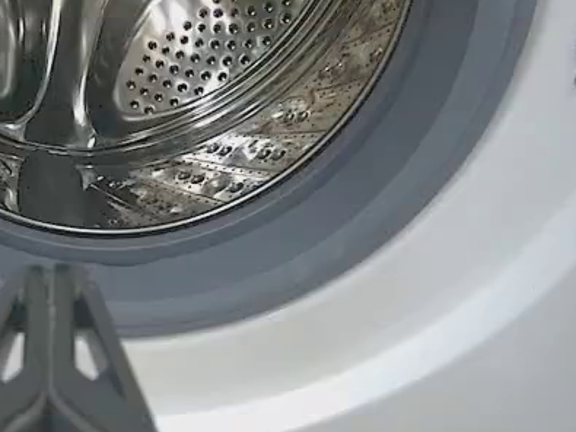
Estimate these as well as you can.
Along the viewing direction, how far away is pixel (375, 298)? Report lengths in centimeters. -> Roughly 43.3 centimeters.
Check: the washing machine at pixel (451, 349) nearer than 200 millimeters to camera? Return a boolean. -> False
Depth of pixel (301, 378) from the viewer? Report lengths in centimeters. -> Roughly 45.3 centimeters.
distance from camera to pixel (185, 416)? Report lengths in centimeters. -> Roughly 44.6 centimeters.
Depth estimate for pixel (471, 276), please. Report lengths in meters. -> Roughly 0.438 meters.
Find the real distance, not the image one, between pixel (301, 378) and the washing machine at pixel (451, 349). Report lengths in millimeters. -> Roughly 85 millimeters.
